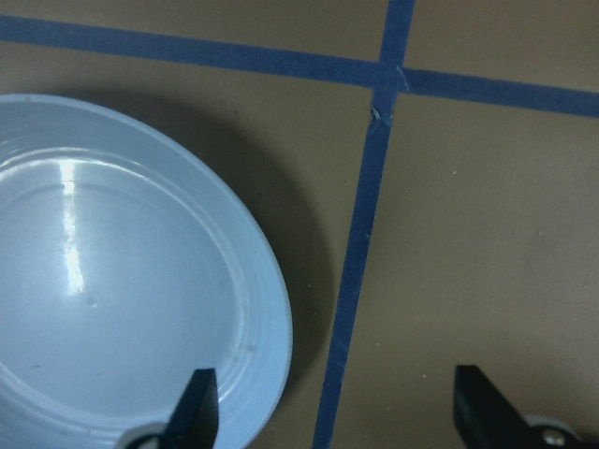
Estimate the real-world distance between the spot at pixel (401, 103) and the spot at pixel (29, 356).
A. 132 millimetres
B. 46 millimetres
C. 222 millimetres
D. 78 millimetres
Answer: C. 222 millimetres
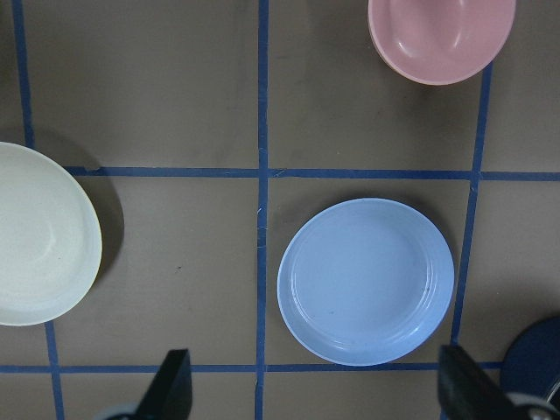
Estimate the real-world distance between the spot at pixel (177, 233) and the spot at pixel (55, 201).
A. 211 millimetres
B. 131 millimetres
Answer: B. 131 millimetres
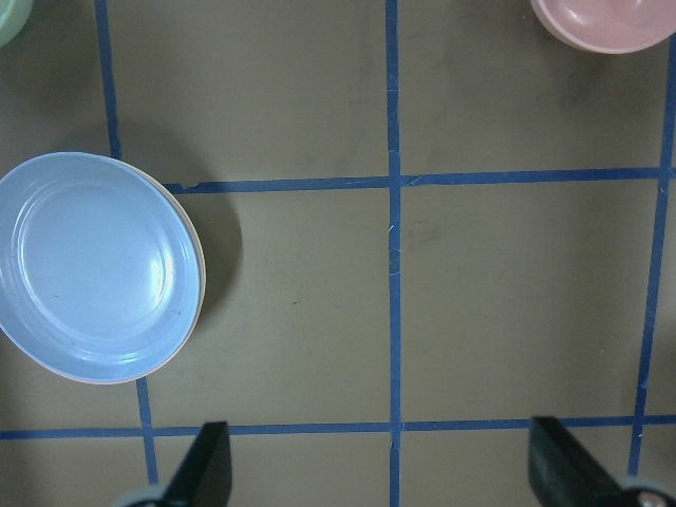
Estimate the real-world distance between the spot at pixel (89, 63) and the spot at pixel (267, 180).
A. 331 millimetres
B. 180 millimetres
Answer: B. 180 millimetres
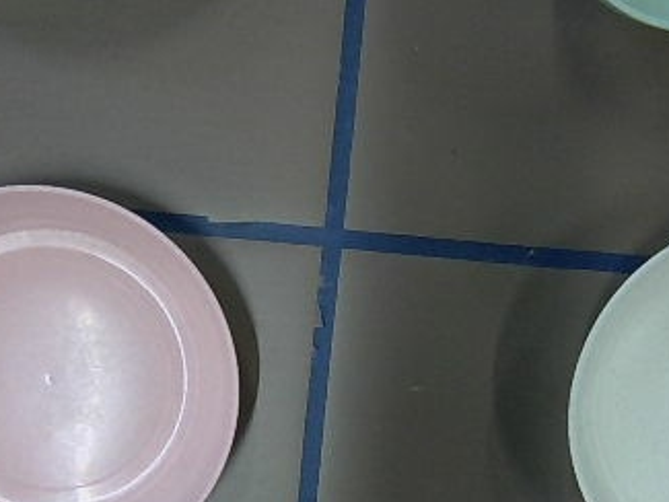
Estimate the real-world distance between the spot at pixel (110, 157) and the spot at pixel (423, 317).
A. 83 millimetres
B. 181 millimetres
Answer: B. 181 millimetres
